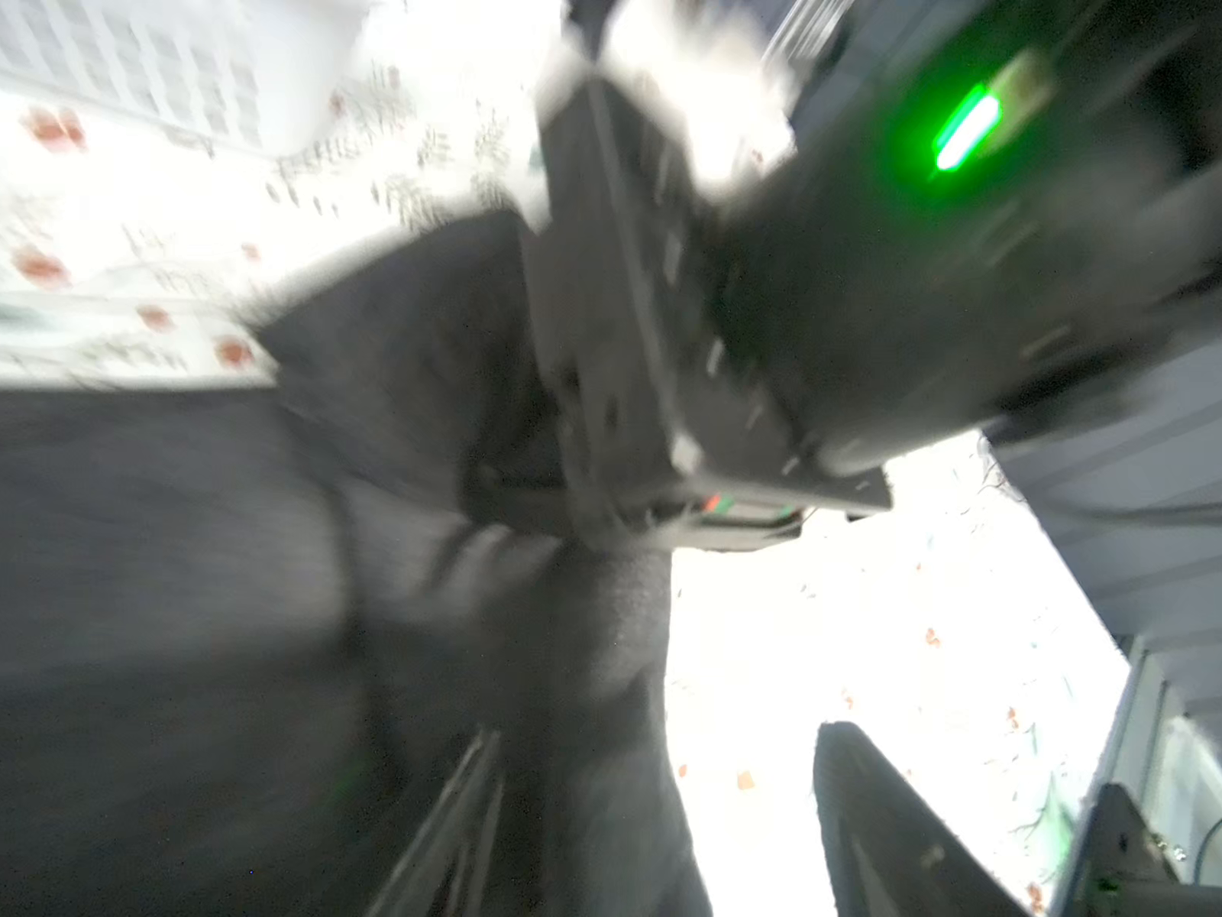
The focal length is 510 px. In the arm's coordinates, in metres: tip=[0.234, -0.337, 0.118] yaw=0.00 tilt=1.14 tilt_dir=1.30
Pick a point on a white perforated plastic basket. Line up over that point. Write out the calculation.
White perforated plastic basket: pixel (226, 71)
Spot straight below the gripper: (487, 784)
Error right in the picture: about -0.151 m
Error up in the picture: about 0.212 m
Picture right, in the arm's axes = (cos(yaw), sin(yaw)) = (cos(0.00), sin(0.00)) = (1.000, 0.000)
Picture up, in the arm's axes = (-sin(yaw), cos(yaw)) = (0.000, 1.000)
Move = error right * picture right + error up * picture up = -0.151 * (1.000, 0.000) + 0.212 * (0.000, 1.000) = (-0.151, 0.212) m
New position = tip + move = (0.234, -0.337) + (-0.151, 0.212) = (0.083, -0.125) m
Length of the move = sqrt((-0.151)^2 + 0.212^2) = 0.260 m
Already lined up (within 0.02 m)? 0.260 >= 0.02, so no
